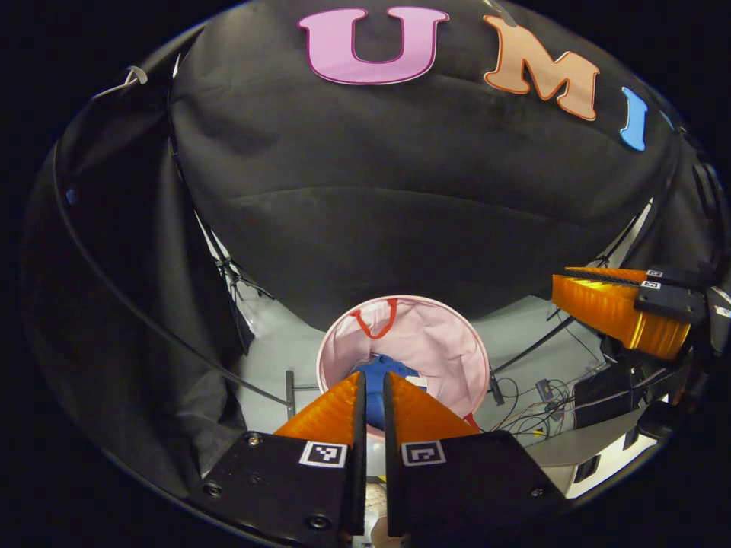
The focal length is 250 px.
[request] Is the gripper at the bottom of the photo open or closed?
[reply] Nearly closed
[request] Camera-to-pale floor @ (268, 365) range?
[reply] 92.7 cm
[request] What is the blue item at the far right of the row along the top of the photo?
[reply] It is a blue cut-out of the letter I.
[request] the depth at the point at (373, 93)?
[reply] 31.4 cm
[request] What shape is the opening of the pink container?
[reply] The opening of the pink container is round.
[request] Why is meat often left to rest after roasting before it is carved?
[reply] Resting helps the meat hold on to its juices when it is cut.
